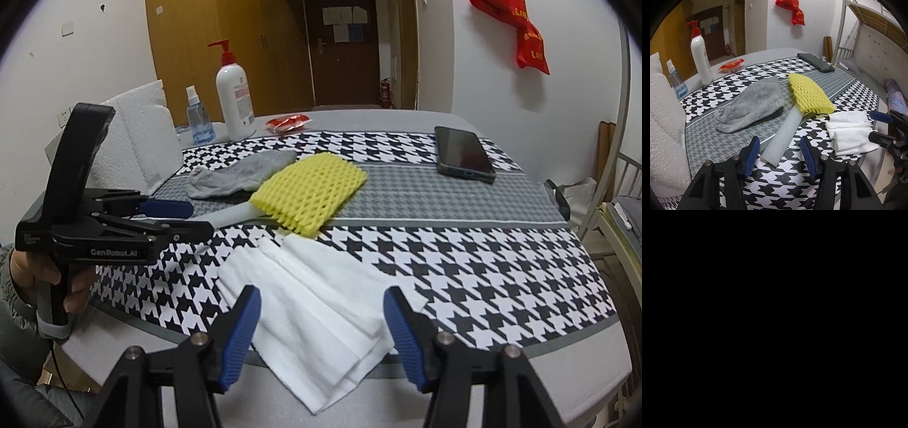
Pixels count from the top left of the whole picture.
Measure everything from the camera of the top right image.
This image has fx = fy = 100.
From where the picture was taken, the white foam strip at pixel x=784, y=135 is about 13 cm away.
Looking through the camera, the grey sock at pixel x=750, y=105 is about 16 cm away.
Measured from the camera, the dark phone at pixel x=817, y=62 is 32 cm away.
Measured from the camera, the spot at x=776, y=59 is 34 cm away.
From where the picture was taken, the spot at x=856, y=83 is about 27 cm away.
